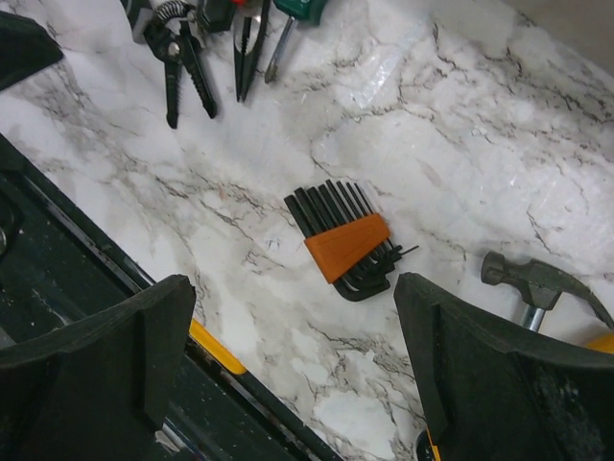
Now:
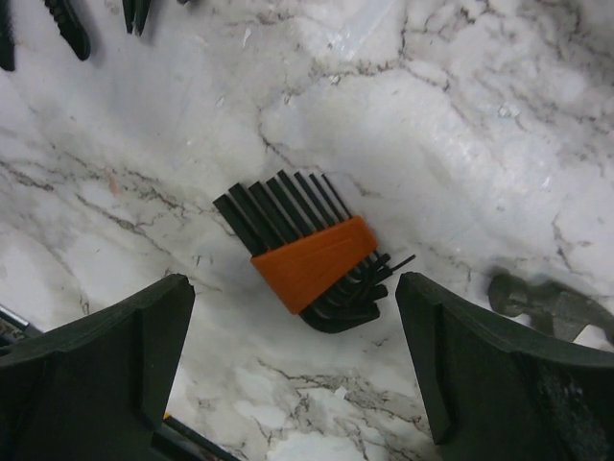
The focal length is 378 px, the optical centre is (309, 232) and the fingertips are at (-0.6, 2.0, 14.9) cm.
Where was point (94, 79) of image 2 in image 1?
[217, 129]
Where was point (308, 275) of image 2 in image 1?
[341, 250]
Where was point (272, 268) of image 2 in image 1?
[318, 248]
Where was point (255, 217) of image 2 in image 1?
[309, 211]
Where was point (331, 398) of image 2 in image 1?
[363, 359]
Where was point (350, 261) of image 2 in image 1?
[370, 245]
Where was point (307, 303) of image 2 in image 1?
[339, 276]
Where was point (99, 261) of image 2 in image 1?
[208, 245]
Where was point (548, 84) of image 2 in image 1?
[505, 111]
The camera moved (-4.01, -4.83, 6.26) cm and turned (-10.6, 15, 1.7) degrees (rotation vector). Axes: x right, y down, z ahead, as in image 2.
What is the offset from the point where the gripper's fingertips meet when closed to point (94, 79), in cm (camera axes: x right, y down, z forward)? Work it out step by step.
In image 1: (217, 129)
Lens distortion: small
With the camera's turn undone = (217, 129) rotated by (10.6, -15, -1.7) degrees = (85, 36)
Parallax in y = 36 - 79 = -43 px
Pixels from centre = 36 - 232 = -196 px
Depth = (focal length * move down - pixels from centre * move ahead) / parallax = (378 * (-4.83) - (-196) * 6.26) / (-43) = (-1825.74 - (-1226.96)) / (-43) = -598.78 / (-43) = 13.9 cm
Right of the camera: about -8.0 cm
Down from the camera: about -5.8 cm
From the fingertips = (right, down, depth) - fingertips = (-8.0, -5.8, 13.9) - (-0.6, 2.0, 14.9) = (-7.4, -7.8, -1.0) cm
Between the fingers? no
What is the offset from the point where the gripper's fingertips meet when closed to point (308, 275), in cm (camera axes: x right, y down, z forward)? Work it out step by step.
In image 1: (341, 250)
Lens distortion: small
With the camera's turn undone = (341, 250) rotated by (10.6, -15, -1.7) degrees = (240, 180)
Parallax in y = 180 - 275 = -95 px
Pixels from centre = 180 - 232 = -52 px
Depth = (focal length * move down - pixels from centre * move ahead) / parallax = (378 * (-4.83) - (-52) * 6.26) / (-95) = (-1825.74 - (-325.52)) / (-95) = -1500.22 / (-95) = 15.8 cm
Right of the camera = (x - centre x) * depth / focal length = (308 - 309) * 15.8 / 378 = 0.0 cm
Down from the camera = (y - centre y) * depth / focal length = (275 - 232) * 15.8 / 378 = 1.8 cm
From the fingertips = (right, down, depth) - fingertips = (0.0, 1.8, 15.8) - (-0.6, 2.0, 14.9) = (0.6, -0.2, 0.9) cm
Between the fingers? maybe
